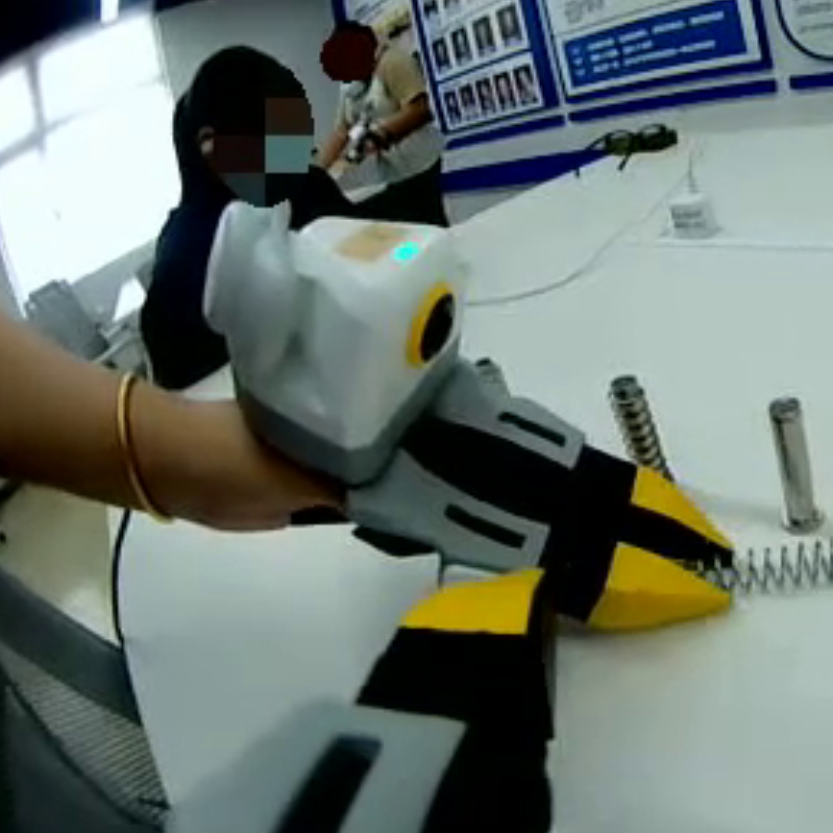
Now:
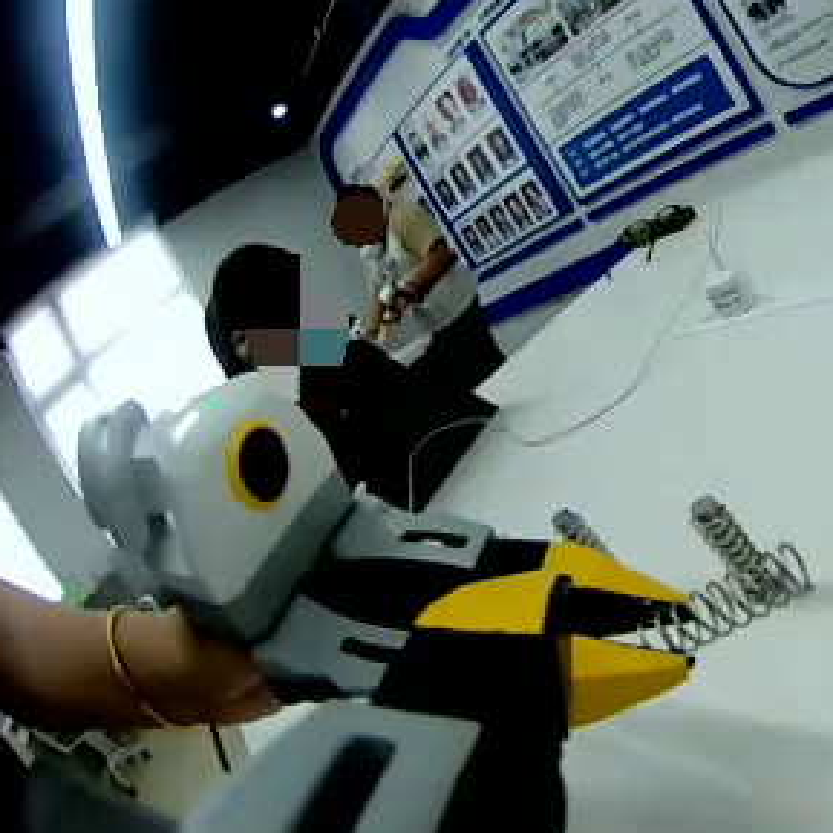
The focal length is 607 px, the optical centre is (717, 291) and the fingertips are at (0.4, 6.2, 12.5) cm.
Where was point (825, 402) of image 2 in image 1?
[760, 334]
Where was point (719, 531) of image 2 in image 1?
[631, 411]
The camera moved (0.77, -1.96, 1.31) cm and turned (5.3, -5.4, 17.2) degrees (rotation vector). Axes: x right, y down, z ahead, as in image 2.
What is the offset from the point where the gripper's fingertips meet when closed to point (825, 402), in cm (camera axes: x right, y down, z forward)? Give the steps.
Same point in image 1: (760, 334)
Lens distortion: small
With the camera's turn undone = (760, 334) rotated by (-5.3, 5.4, -17.2) degrees = (838, 367)
Disparity in y = 367 − 402 = -35 px
Pixels from centre = 367 − 291 = 76 px
Depth = (focal length × move down − pixels from centre × move ahead) / disparity = (607 × (-1.96) − 76 × 1.31) / (-35) = (-1189.72 − 99.56) / (-35) = -1289.28 / (-35) = 36.8 cm
Right of the camera ≈ 6.7 cm
Down from the camera ≈ 6.9 cm
Offset = (right, down, depth) − fingertips = (6.7, 6.9, 36.8) − (0.4, 6.2, 12.5) = (6.3, 0.7, 24.3) cm
If I closed now, would that point be between the fingertips? no
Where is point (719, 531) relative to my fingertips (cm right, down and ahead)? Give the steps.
Same point in image 1: (631, 411)
Lens distortion: too large to triangulate
Depth by eye ≈ 23.0 cm
Right of the camera ≈ 0.1 cm
Down from the camera ≈ 9.6 cm
Offset = (right, down, depth) − fingertips = (0.1, 9.6, 23.0) − (0.4, 6.2, 12.5) = (-0.3, 3.4, 10.5) cm
If I closed now, would that point be between the fingertips? no
